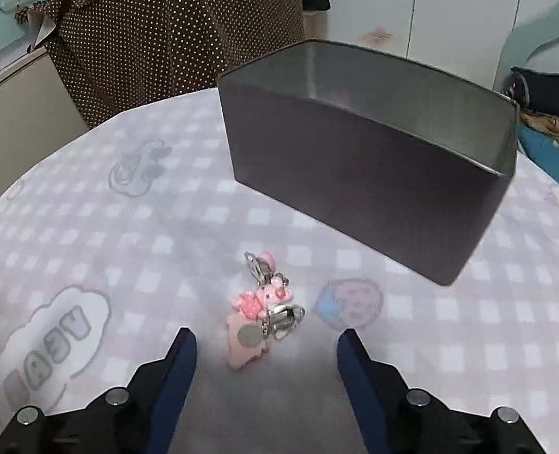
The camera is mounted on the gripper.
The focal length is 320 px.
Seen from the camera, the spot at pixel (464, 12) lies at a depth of 83 centimeters.
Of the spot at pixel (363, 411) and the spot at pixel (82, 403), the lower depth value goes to the spot at pixel (363, 411).
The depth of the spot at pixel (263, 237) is 17 centimeters.
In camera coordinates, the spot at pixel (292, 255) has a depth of 16 centimeters.
